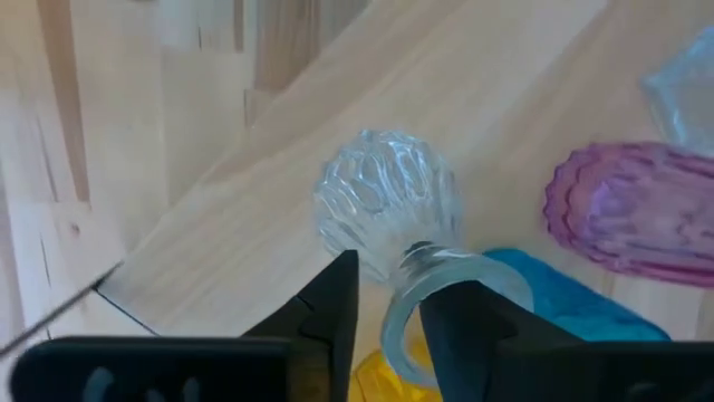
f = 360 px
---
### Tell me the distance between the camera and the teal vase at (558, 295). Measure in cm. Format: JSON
{"result_cm": 15.4}

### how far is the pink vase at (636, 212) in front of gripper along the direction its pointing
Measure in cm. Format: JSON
{"result_cm": 5.2}

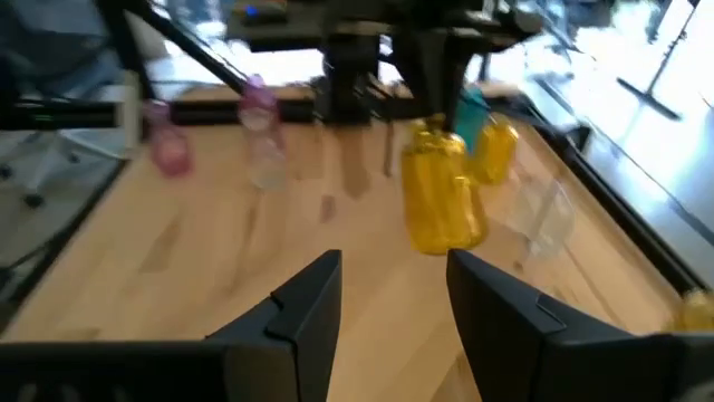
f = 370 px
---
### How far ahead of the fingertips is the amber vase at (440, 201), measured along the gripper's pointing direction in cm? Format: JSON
{"result_cm": 17.2}

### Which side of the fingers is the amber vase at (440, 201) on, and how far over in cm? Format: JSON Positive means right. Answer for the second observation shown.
{"right_cm": 4.9}

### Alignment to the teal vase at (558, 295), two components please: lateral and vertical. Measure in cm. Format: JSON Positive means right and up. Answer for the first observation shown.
{"right_cm": 7.5, "up_cm": -3.4}

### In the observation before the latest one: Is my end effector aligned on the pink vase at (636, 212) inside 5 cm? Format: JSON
{"result": false}

